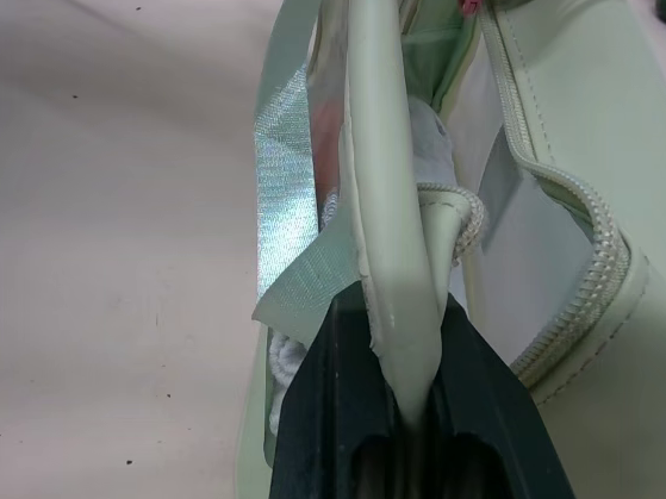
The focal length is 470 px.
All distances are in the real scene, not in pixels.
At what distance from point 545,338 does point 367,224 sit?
0.118ft

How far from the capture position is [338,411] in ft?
0.191

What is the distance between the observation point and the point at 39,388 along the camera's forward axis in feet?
0.585

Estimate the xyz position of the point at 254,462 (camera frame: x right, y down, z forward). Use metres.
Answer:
(-0.030, 0.081, 0.179)

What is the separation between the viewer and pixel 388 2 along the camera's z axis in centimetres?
8.0

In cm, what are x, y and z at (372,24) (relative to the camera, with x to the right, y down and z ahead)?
(0.7, -3.8, 7.8)

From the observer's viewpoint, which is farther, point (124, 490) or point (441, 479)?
point (124, 490)

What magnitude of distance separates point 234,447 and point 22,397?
81mm

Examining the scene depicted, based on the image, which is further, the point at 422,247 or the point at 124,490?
the point at 124,490

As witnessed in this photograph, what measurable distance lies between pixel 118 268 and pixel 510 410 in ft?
0.630

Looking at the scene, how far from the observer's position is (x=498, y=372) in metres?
0.065

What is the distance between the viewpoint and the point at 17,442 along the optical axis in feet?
0.549

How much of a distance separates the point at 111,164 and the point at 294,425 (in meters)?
0.219

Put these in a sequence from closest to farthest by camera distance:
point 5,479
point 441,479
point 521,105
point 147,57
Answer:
1. point 441,479
2. point 521,105
3. point 5,479
4. point 147,57

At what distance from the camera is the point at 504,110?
11.5 cm

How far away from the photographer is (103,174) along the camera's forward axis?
9.26 inches

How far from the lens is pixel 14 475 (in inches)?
6.38

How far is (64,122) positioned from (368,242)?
243mm

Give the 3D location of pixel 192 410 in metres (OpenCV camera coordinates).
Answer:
(-0.056, 0.064, 0.186)

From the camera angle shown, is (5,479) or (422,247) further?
(5,479)

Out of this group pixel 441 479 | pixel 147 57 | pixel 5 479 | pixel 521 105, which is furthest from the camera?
pixel 147 57

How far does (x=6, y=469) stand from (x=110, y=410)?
36 mm

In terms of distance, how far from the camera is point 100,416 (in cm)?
17.8
